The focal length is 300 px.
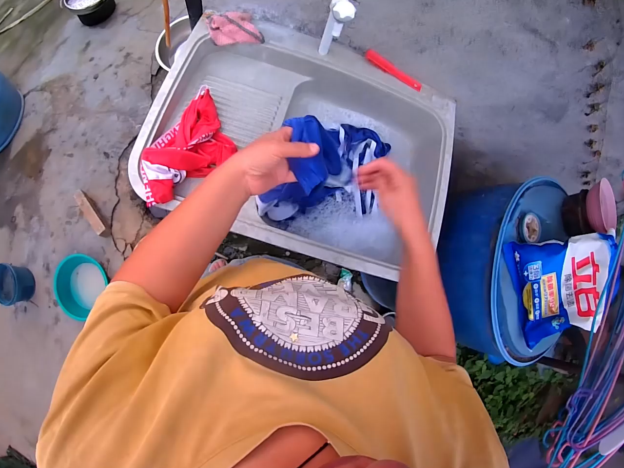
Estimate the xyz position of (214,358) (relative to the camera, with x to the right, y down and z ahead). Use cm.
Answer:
(-7.5, 10.2, 21.9)

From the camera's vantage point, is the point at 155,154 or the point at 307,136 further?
the point at 155,154

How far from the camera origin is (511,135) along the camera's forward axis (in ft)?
2.72

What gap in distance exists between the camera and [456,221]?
0.83 meters

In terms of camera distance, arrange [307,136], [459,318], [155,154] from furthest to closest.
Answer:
[459,318], [155,154], [307,136]

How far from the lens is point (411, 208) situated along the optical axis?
17.14 inches

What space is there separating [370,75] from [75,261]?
151.4cm

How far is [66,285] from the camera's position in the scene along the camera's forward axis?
112.5cm

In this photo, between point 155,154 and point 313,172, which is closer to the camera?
point 313,172

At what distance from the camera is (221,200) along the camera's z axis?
14.78 inches

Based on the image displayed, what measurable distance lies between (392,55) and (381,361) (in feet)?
2.46

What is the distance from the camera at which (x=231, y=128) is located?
2.257 ft

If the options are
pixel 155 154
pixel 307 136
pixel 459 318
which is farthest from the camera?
pixel 459 318

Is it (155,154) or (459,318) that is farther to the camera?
(459,318)

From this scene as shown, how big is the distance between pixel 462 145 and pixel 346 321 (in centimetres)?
93.4

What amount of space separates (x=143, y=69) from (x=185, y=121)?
3.897 feet

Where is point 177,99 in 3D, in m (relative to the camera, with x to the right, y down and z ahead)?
(-0.324, -0.327, 0.625)

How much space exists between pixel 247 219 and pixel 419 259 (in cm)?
38.6

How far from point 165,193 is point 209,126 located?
7.78 inches

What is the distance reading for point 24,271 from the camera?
1.05m

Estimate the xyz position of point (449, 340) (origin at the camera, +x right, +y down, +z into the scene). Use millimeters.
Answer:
(219, 169, 418)

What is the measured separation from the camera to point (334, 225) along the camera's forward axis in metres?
0.84

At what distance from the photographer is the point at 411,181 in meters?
0.43
